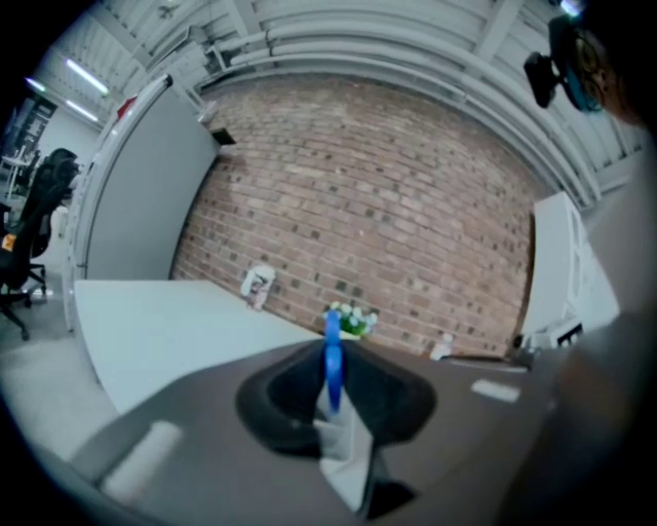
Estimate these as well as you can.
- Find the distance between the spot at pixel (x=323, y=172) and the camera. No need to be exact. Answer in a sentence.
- Its depth is about 69 cm.
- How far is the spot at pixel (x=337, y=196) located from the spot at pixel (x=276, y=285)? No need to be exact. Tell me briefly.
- Close to 49 cm.
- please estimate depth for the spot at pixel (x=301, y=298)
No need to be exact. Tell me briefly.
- 66 cm from the camera.
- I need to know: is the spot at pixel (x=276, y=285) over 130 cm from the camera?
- no
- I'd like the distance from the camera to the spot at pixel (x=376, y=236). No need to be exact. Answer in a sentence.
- That's 65 cm.
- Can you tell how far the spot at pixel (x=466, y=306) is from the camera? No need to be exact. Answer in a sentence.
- It's about 59 cm away.
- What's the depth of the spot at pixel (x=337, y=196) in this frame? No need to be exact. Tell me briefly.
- Approximately 68 cm.
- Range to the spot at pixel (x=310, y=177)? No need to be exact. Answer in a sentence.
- Its depth is about 69 cm.
